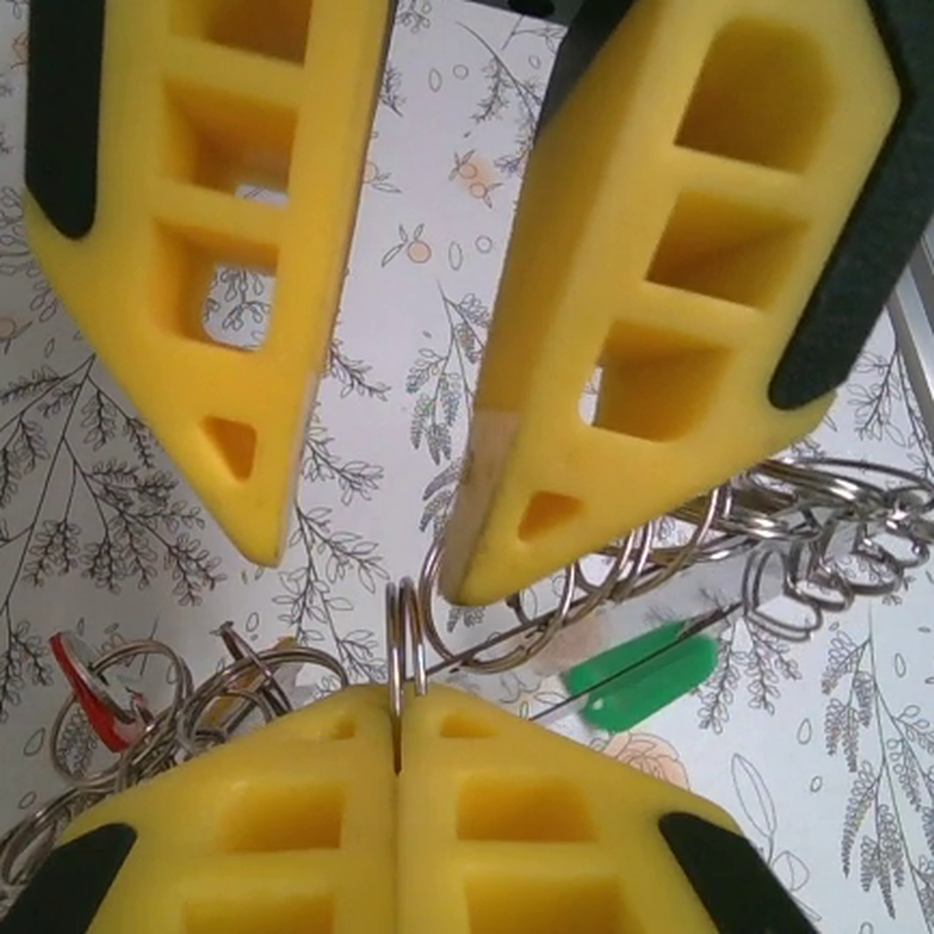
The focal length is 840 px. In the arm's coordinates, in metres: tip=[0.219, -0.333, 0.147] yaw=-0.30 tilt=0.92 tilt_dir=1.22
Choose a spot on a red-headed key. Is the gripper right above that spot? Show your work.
Red-headed key: at (89, 682)
Where the gripper would land: (357, 788)
Error right in the picture ≈ -0.069 m
Error up in the picture ≈ 0.025 m
Picture right, in the arm's axes = (cos(yaw), sin(yaw)) = (cos(-0.30), sin(-0.30)) = (0.955, -0.296)
Picture up, in the arm's axes = (-sin(yaw), cos(yaw)) = (0.296, 0.955)
Move = error right * picture right + error up * picture up = -0.069 * (0.955, -0.296) + 0.025 * (0.296, 0.955) = (-0.058, 0.044) m
Target = tip + move = (0.219, -0.333) + (-0.058, 0.044) = (0.161, -0.289) m
Length of the move = sqrt((-0.058)^2 + 0.044^2) = 0.073 m
Lined up (within 0.02 m)? 0.073 >= 0.02, so no
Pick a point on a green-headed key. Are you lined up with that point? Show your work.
Green-headed key: at (643, 671)
Where the gripper would land: (357, 788)
Error right in the picture ≈ 0.074 m
Error up in the picture ≈ 0.027 m
Picture right, in the arm's axes = (cos(yaw), sin(yaw)) = (cos(-0.30), sin(-0.30)) = (0.955, -0.296)
Picture up, in the arm's axes = (-sin(yaw), cos(yaw)) = (0.296, 0.955)
Move = error right * picture right + error up * picture up = 0.074 * (0.955, -0.296) + 0.027 * (0.296, 0.955) = (0.079, 0.004) m
Target = tip + move = (0.219, -0.333) + (0.079, 0.004) = (0.298, -0.329) m
Length of the move = sqrt(0.079^2 + 0.004^2) = 0.079 m
Lined up (within 0.02 m)? 0.079 >= 0.02, so no
